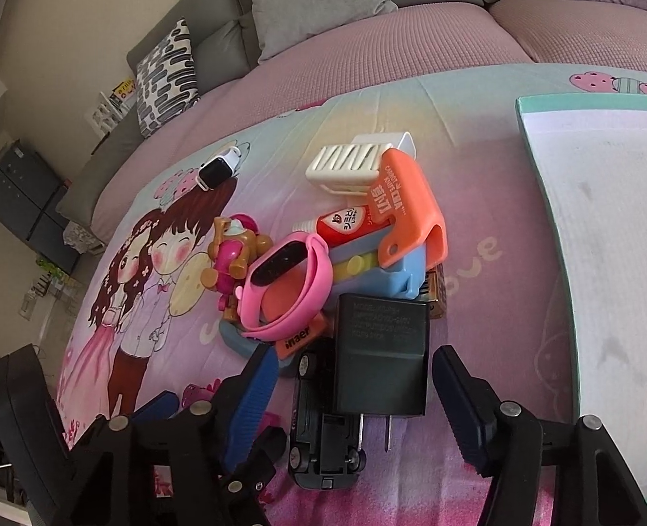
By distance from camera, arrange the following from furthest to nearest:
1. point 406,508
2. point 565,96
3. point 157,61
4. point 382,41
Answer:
point 157,61 → point 382,41 → point 565,96 → point 406,508

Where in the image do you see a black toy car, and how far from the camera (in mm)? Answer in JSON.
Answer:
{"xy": [322, 418], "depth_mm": 116}

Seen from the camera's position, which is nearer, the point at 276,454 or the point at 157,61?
the point at 276,454

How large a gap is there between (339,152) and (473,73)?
19.7 centimetres

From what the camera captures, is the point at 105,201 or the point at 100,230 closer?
the point at 105,201

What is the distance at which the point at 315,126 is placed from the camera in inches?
11.65

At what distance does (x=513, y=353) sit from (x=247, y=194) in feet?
0.855

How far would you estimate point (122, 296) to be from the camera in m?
0.333

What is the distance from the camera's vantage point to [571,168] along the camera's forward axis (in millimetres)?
130

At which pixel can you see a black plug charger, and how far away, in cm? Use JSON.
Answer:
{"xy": [380, 360], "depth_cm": 11.2}

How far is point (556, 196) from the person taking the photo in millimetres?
130

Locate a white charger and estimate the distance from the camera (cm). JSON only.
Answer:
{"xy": [346, 164], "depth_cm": 17.0}

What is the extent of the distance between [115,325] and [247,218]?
24.9 centimetres

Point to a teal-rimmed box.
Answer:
[614, 104]

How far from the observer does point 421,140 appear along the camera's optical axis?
210 millimetres

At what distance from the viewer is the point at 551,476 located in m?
0.072

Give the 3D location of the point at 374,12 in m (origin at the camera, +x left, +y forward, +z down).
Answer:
(-0.102, 0.525, -0.603)

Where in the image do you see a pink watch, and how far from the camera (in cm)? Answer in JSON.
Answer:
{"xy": [288, 287], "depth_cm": 17.5}

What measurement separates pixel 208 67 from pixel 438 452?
1.225 metres

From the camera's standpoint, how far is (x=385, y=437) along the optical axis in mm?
110

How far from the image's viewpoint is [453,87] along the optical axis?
231 millimetres

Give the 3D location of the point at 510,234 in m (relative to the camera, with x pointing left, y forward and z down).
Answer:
(-0.100, 0.138, -0.016)
